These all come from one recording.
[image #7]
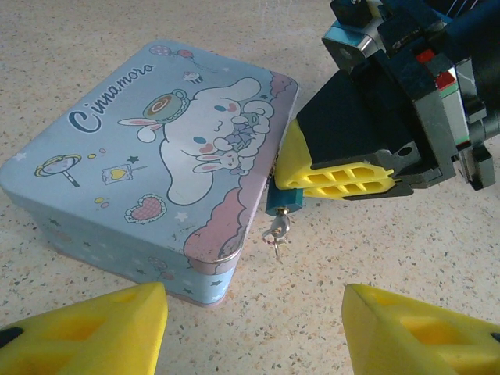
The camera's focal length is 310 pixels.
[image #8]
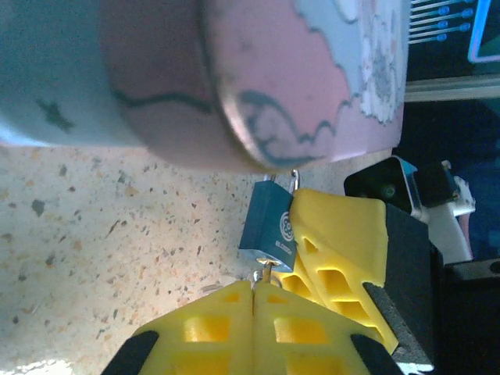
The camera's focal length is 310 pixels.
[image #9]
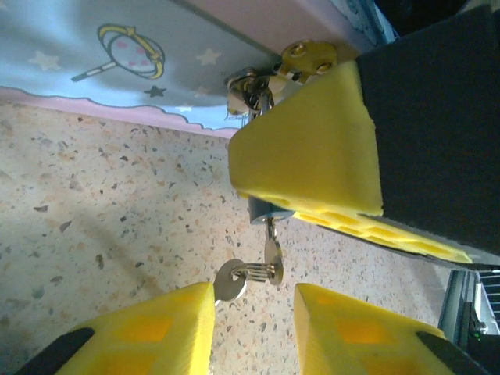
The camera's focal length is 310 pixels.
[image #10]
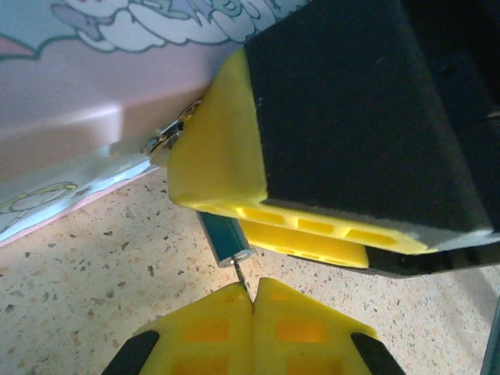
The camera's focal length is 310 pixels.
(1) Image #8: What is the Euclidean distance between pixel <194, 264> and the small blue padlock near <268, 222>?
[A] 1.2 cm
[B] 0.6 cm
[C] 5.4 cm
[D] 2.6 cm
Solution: [C] 5.4 cm
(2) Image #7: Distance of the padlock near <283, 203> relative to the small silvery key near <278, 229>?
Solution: 1.8 cm
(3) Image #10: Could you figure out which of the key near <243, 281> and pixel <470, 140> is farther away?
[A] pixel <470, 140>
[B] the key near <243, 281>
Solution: [B] the key near <243, 281>
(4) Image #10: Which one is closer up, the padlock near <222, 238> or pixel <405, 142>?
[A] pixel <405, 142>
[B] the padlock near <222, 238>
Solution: [A] pixel <405, 142>
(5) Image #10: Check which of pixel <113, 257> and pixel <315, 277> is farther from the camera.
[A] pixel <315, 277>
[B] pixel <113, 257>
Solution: [A] pixel <315, 277>
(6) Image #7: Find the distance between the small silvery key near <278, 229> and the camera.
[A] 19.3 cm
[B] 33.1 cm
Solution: [A] 19.3 cm
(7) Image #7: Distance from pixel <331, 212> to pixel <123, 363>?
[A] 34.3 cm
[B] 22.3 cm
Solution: [B] 22.3 cm
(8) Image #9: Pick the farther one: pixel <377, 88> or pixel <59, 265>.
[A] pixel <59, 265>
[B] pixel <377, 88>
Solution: [A] pixel <59, 265>
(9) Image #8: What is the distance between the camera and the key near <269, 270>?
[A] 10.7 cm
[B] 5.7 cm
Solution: [A] 10.7 cm
